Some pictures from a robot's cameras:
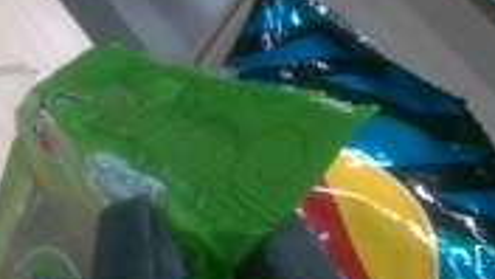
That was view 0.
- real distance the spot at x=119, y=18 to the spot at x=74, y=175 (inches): 70.6
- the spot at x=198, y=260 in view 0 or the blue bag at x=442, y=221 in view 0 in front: spot at x=198, y=260 in view 0
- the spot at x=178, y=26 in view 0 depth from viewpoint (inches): 79.7
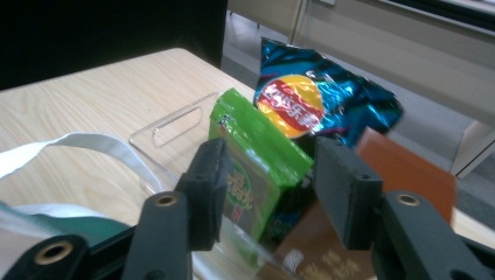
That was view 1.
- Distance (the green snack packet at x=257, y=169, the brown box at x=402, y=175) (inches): 4.1
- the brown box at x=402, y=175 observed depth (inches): 5.1
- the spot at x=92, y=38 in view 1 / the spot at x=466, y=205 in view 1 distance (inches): 77.0
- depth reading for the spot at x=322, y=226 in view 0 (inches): 4.9
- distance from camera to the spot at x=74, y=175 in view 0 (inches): 5.0
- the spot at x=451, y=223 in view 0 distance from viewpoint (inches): 4.7
